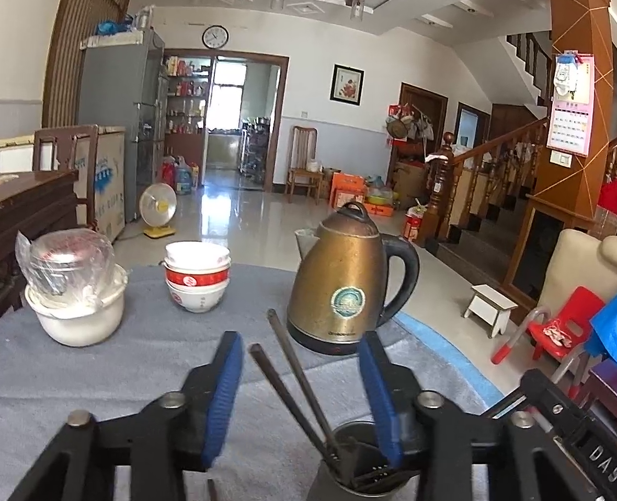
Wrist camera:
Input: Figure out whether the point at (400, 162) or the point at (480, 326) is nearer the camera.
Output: point at (480, 326)
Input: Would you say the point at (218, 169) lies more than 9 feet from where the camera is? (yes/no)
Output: Yes.
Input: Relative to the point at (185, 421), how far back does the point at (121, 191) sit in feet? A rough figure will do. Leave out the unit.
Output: 7
